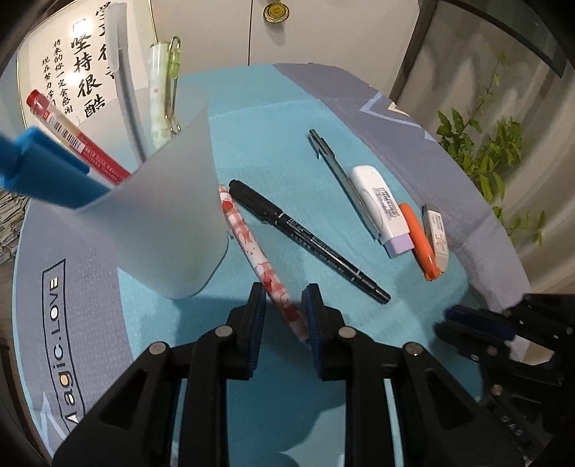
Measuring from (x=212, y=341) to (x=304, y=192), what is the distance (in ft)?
0.420

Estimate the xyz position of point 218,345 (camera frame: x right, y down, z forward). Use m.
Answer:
(-0.025, 0.040, 0.069)

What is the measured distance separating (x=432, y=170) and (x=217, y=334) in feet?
0.879

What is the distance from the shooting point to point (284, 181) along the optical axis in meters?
0.172

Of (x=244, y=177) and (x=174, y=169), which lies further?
(x=244, y=177)

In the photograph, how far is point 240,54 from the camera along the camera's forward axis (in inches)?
16.13

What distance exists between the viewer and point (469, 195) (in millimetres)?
204

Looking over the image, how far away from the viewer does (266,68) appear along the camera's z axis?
12.21 inches

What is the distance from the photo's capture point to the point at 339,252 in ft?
0.478

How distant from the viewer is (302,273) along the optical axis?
135 mm

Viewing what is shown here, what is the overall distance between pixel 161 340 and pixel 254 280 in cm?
7.0

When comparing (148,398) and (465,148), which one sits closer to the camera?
(148,398)

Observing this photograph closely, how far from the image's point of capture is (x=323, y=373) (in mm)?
65

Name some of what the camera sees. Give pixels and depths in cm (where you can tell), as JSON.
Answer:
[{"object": "black marker", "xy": [309, 241], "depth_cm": 14.0}, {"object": "pink patterned pen", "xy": [259, 259], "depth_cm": 13.0}, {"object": "small white eraser", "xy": [437, 234], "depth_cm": 15.3}, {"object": "plant", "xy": [485, 155]}, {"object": "orange pen", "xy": [421, 244], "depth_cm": 14.6}, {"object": "dark pen", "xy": [331, 162], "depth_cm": 18.3}]

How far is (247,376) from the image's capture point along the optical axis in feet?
0.212

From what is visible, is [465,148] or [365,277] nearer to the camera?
[365,277]

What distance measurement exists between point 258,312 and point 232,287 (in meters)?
0.036

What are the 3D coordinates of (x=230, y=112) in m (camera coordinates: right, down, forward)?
(-0.066, -0.139, 0.218)
